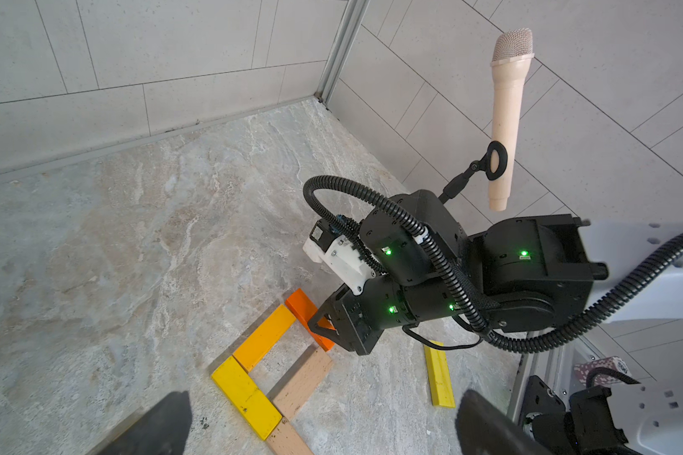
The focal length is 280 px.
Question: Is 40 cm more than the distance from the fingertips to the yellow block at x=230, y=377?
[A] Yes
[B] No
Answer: A

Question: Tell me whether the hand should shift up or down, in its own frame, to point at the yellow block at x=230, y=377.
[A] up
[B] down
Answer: B

